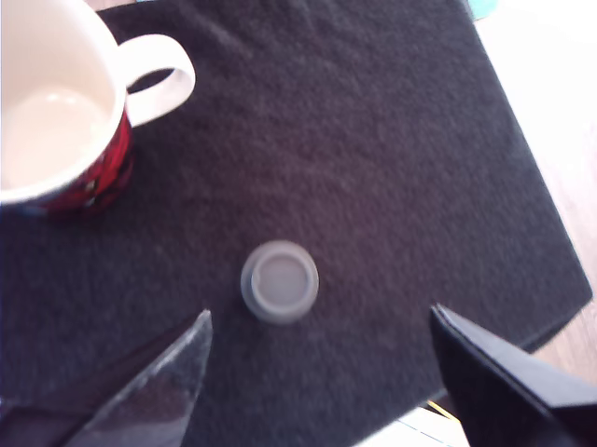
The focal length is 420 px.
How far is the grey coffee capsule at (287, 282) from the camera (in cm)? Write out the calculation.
Physical size ≈ 3.7 cm
Edges: (240, 282), (318, 282)
Size in the image = 318 - 240 = 78 px
Distance = focal length × physical size / size in the image = 420 × 3.7 / 78 = 19.9 cm
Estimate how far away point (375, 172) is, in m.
0.259
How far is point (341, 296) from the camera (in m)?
0.241
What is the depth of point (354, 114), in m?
0.262
